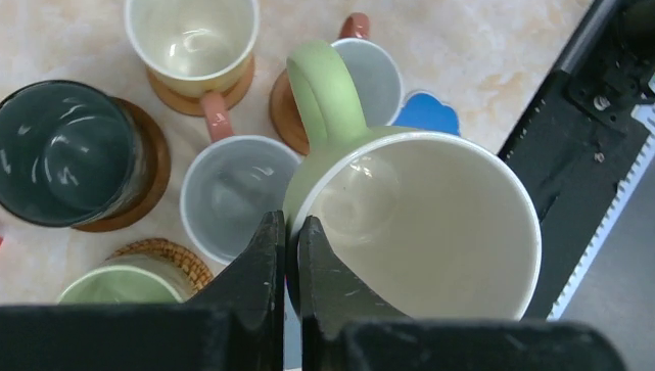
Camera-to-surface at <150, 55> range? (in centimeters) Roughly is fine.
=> 27cm.
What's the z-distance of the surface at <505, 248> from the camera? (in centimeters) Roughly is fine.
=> 15cm.
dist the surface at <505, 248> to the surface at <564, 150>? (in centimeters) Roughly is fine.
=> 34cm.
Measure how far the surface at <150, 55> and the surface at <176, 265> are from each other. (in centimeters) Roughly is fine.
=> 16cm.
